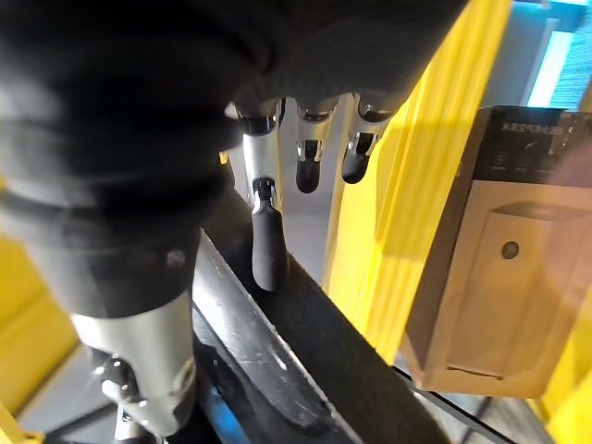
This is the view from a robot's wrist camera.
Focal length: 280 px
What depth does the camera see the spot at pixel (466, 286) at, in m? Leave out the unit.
0.568

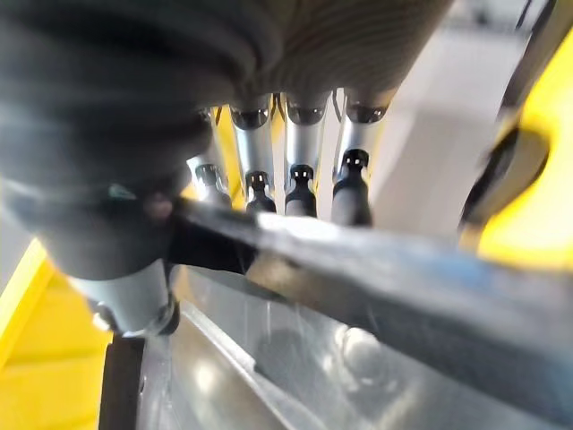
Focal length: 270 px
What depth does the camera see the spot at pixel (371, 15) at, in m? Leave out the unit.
0.054

